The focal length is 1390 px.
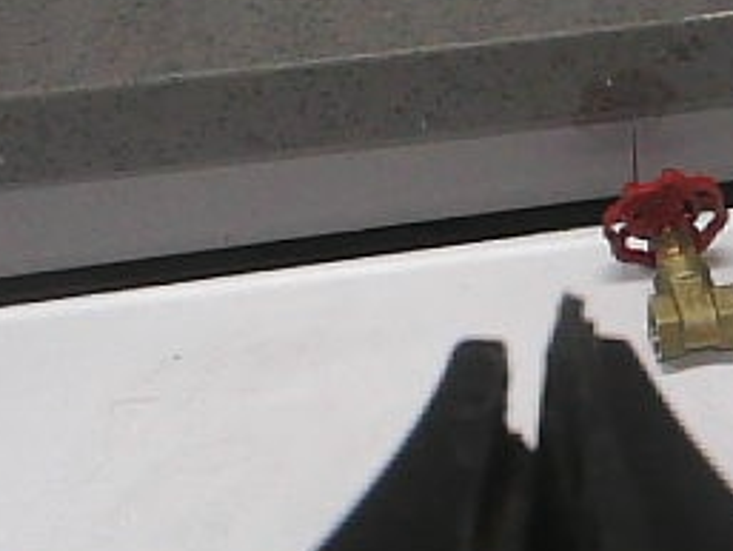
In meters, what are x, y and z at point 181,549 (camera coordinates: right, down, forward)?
(-0.060, 0.089, 0.488)

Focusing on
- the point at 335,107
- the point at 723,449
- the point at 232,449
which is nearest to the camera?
the point at 723,449

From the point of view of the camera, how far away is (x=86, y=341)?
589 millimetres

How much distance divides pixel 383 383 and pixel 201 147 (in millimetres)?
126

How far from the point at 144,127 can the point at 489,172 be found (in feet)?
0.47

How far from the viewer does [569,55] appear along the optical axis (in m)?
0.56

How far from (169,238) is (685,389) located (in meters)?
0.23

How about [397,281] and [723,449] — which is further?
[397,281]

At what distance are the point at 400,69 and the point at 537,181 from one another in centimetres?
8.3

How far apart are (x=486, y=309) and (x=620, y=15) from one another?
0.436 feet

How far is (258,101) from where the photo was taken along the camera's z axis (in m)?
0.57

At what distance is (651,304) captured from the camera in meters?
0.53

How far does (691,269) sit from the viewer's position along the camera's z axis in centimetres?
52.9

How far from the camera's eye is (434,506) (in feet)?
0.31

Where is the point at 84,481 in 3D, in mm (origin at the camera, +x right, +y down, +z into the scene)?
(-97, 71, 522)

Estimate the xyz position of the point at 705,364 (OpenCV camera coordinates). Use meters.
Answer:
(0.127, 0.034, 0.522)

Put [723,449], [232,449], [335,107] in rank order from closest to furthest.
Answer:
[723,449]
[232,449]
[335,107]

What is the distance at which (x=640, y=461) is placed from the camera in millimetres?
98

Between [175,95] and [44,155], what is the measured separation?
0.196 ft

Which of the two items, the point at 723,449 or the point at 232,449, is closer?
the point at 723,449

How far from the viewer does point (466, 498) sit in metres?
0.10

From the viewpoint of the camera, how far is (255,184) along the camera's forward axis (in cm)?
59.7
